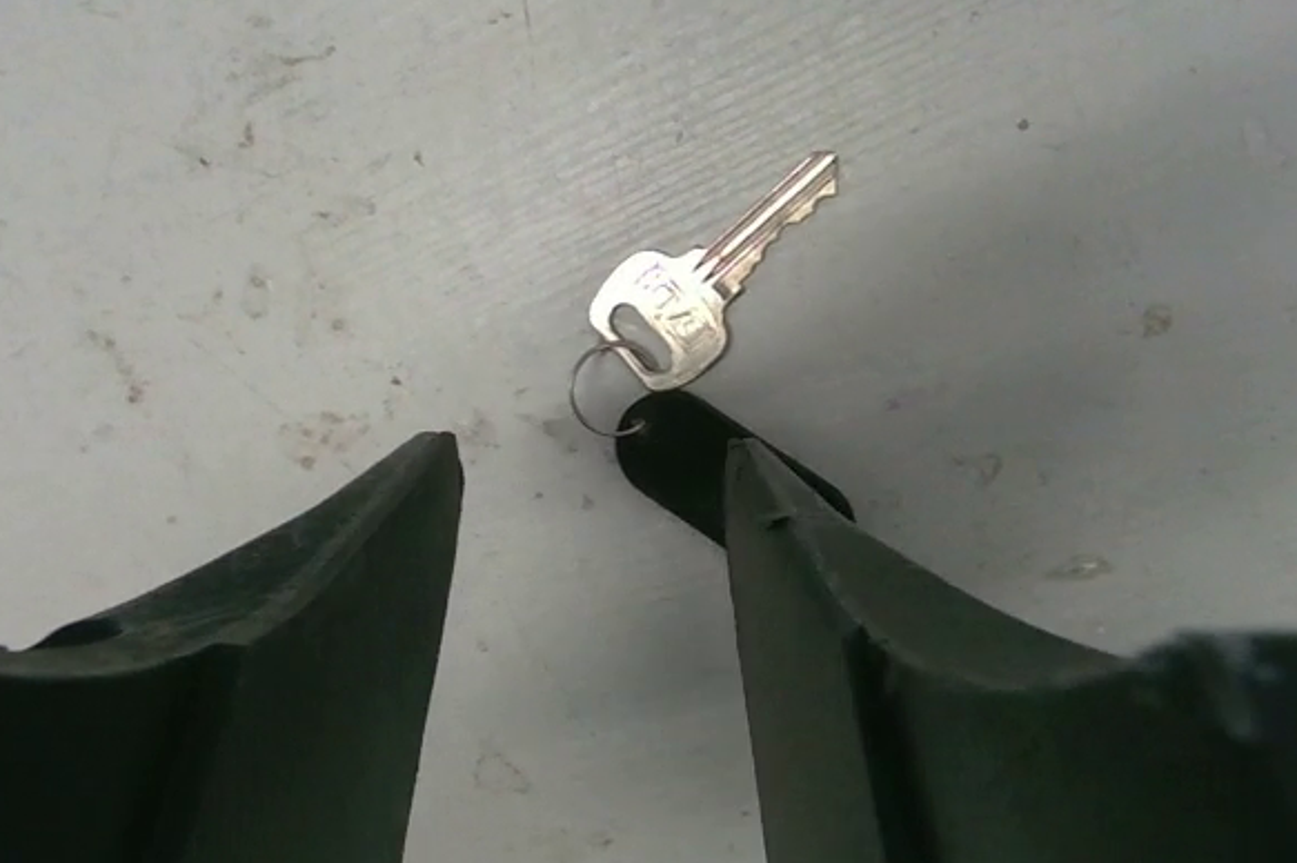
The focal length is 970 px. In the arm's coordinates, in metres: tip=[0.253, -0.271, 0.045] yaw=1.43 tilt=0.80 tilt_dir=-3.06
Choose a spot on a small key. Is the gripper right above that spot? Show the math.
Small key: pixel (677, 290)
Where the gripper would land: (636, 416)
Error right in the picture ≈ 0.007 m
Error up in the picture ≈ 0.024 m
Picture right, in the arm's axes = (cos(yaw), sin(yaw)) = (cos(1.43), sin(1.43)) = (0.140, 0.990)
Picture up, in the arm's axes = (-sin(yaw), cos(yaw)) = (-0.990, 0.140)
Move = error right · picture right + error up · picture up = 0.007 · (0.140, 0.990) + 0.024 · (-0.990, 0.140) = (-0.023, 0.010) m
Goal = tip + move = (0.253, -0.271) + (-0.023, 0.010) = (0.230, -0.261) m
Distance to move = √((-0.023)² + 0.010²) = 0.025 m
Lined up (within 0.02 m)? 0.025 ≥ 0.02, so no
